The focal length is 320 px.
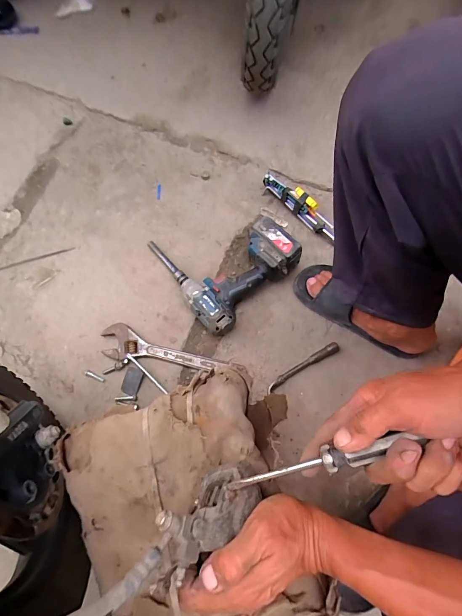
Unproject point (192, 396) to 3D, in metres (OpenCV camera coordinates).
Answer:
(-0.046, 0.105, 0.381)

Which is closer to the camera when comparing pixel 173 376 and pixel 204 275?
pixel 173 376

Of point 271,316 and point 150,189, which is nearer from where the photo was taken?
point 271,316

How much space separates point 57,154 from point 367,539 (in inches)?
36.49

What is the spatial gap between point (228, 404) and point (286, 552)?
152 millimetres

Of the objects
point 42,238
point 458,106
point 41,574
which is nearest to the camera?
point 458,106

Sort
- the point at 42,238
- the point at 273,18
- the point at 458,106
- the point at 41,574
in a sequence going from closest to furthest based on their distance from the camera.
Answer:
the point at 458,106, the point at 41,574, the point at 273,18, the point at 42,238

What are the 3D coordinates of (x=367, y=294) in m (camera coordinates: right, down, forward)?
(0.219, -0.022, 0.521)

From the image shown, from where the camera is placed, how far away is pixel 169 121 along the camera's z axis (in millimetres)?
792

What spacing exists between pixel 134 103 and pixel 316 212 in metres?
0.514

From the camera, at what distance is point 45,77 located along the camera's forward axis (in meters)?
0.834

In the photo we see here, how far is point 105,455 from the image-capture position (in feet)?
1.167

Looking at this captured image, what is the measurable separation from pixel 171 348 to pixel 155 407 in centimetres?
27.4

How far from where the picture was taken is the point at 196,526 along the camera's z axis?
277 millimetres

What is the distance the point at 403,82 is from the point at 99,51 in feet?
3.050

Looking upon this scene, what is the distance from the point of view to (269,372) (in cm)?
63.7

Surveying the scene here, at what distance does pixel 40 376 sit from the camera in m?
0.624

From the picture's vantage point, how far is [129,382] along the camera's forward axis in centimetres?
61.6

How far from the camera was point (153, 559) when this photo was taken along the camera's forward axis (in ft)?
0.825

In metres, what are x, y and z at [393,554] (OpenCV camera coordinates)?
(0.131, 0.200, 0.262)

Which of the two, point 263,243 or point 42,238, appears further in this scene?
point 42,238

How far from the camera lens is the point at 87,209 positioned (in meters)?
0.737

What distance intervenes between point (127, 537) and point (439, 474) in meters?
0.299
